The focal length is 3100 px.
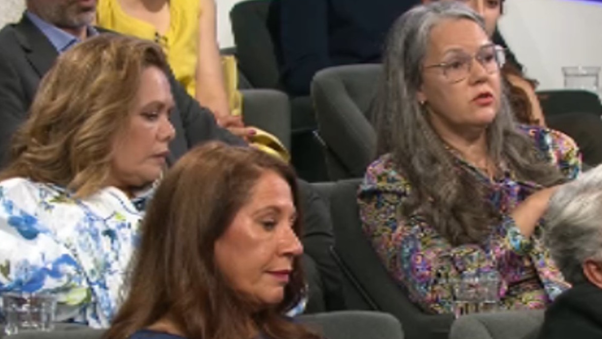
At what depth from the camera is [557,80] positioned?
11.3 metres

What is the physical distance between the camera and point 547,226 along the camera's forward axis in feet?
17.2

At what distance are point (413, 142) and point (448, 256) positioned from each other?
0.49 meters

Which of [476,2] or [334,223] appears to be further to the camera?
[476,2]

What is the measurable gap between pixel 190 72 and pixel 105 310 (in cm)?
275

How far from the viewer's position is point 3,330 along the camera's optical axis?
17.6ft

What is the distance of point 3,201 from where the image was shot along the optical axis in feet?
18.5

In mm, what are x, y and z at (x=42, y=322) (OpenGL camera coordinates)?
(-451, -267, -5414)

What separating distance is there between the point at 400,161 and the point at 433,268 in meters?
0.45

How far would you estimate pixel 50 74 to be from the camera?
5.93m

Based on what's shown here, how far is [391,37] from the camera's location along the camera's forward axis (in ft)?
23.5

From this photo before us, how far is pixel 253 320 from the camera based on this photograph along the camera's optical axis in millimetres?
4687

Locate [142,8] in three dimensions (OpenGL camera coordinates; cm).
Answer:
(-43, 43, -836)

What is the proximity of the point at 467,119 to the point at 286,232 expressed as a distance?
7.03ft

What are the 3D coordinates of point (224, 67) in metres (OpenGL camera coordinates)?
(-0.22, 0.29, -8.70)

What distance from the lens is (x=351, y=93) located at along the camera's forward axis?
8.44 m

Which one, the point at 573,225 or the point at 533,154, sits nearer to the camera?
the point at 573,225

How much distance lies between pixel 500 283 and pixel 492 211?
29 centimetres

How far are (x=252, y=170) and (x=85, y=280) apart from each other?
3.46 feet

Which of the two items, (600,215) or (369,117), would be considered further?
(369,117)

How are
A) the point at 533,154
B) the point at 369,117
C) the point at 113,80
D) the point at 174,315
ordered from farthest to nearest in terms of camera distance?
the point at 369,117, the point at 533,154, the point at 113,80, the point at 174,315

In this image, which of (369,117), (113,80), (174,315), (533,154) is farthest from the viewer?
(369,117)

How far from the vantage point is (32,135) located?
230 inches
